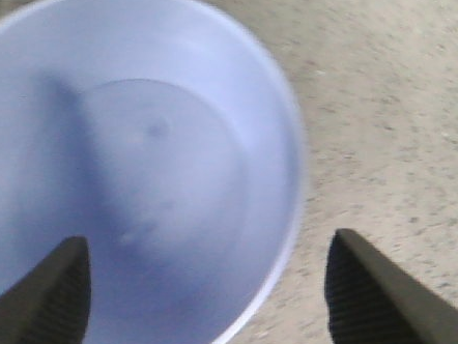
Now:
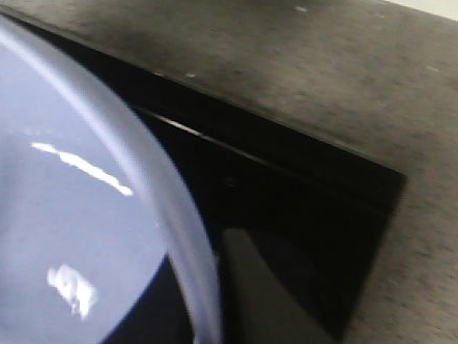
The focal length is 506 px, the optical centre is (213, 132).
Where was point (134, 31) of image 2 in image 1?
out of view
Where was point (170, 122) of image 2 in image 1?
out of view
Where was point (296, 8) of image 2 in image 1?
out of view
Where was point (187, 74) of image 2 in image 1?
out of view
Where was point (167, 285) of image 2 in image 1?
on the gripper
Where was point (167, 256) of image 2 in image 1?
on the gripper
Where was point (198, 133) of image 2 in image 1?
out of view
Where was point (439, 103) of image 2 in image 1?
out of view
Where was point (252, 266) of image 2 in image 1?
on the gripper
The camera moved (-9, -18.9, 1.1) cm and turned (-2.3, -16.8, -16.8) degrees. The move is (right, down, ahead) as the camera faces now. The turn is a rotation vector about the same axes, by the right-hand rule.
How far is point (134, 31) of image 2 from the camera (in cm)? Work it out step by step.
Match in image 1: out of view, so can't triangulate
Depth by eye ≈ 38.7 cm
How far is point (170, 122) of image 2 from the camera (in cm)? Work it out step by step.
Match in image 1: out of view, so can't triangulate
Depth by eye ≈ 35.1 cm
